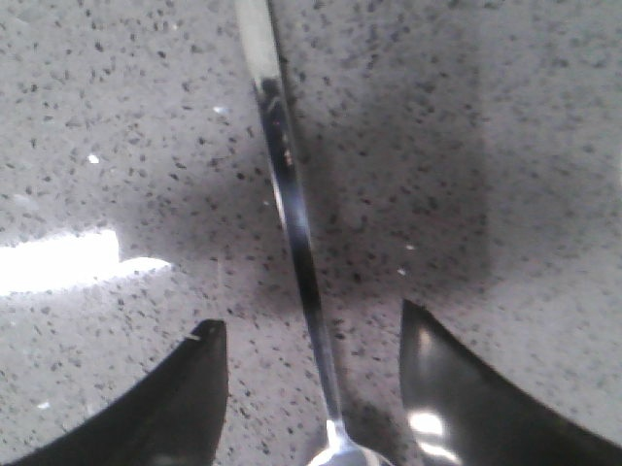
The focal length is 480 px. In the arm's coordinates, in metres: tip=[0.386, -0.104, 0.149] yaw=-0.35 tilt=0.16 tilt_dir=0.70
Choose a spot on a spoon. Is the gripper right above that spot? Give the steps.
Spoon: at (342, 451)
Spot straight below the gripper: (309, 296)
Gap right in the image ≈ 0.009 m
Gap up in the image ≈ -0.057 m
Image right, in the arm's axes = (cos(yaw), sin(yaw)) = (cos(-0.35), sin(-0.35)) = (0.939, -0.343)
Image up, in the arm's axes = (-sin(yaw), cos(yaw)) = (0.343, 0.939)
Move = gap right * image right + gap up * image up = 0.009 * (0.939, -0.343) + (-0.057) * (0.343, 0.939) = (-0.011, -0.057) m
Goal = tip + move = (0.386, -0.104) + (-0.011, -0.057) = (0.375, -0.161) m
Length of the move = sqrt((-0.011)^2 + (-0.057)^2) = 0.058 m
Lined up (within 0.02 m)? 0.058 >= 0.02, so no
